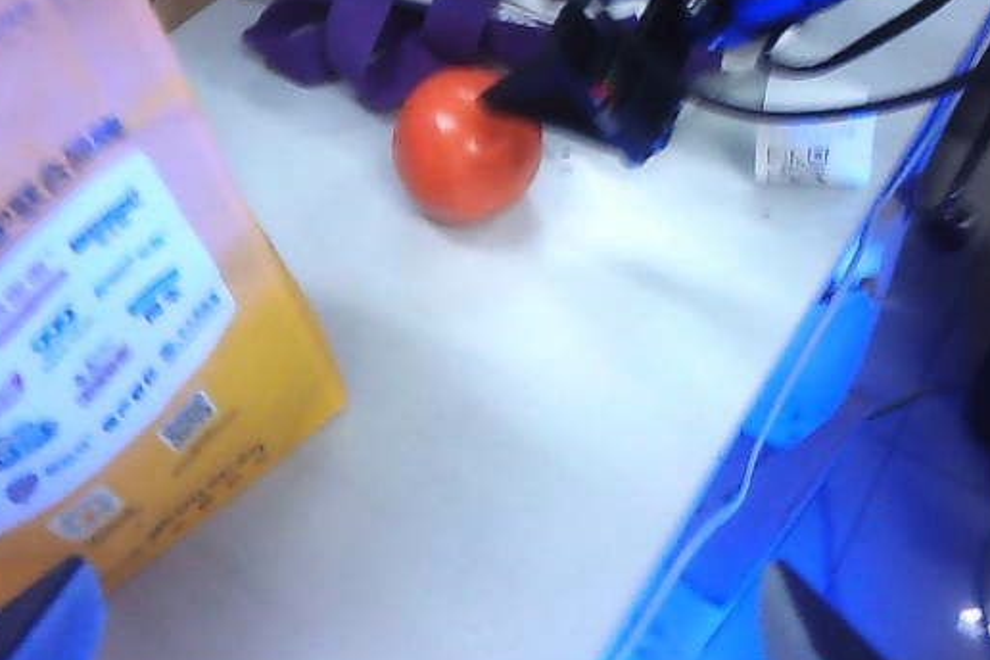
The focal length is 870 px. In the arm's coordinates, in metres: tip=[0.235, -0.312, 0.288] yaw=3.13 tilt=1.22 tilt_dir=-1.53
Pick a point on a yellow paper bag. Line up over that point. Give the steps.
Yellow paper bag: pixel (62, 315)
Where the gripper would land: below the image
Offset right in the image ~ -0.125 m
Offset up in the image ~ 0.101 m
Image right, in the arm's axes = (cos(yaw), sin(yaw)) = (cos(3.13), sin(3.13)) = (-1.000, 0.012)
Image up, in the arm's axes = (-sin(yaw), cos(yaw)) = (-0.012, -1.000)
Move = offset right * image right + offset up * image up = -0.125 * (-1.000, 0.012) + 0.101 * (-0.012, -1.000) = (0.124, -0.103) m
Goal = tip + move = (0.235, -0.312) + (0.124, -0.103) = (0.359, -0.415) m
Distance to move = sqrt(0.124**2 + (-0.103)**2) = 0.161 m
Already lined up (within 0.02 m)? 0.161 >= 0.02, so no
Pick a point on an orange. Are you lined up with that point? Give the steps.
Orange: pixel (467, 146)
Where the gripper would land: below the image
Offset right in the image ~ -0.040 m
Offset up in the image ~ 0.269 m
Image right, in the arm's axes = (cos(yaw), sin(yaw)) = (cos(3.13), sin(3.13)) = (-1.000, 0.012)
Image up, in the arm's axes = (-sin(yaw), cos(yaw)) = (-0.012, -1.000)
Move = offset right * image right + offset up * image up = -0.040 * (-1.000, 0.012) + 0.269 * (-0.012, -1.000) = (0.037, -0.269) m
Goal = tip + move = (0.235, -0.312) + (0.037, -0.269) = (0.272, -0.581) m
Distance to move = sqrt(0.037**2 + (-0.269)**2) = 0.272 m
Lined up (within 0.02 m)? 0.272 >= 0.02, so no
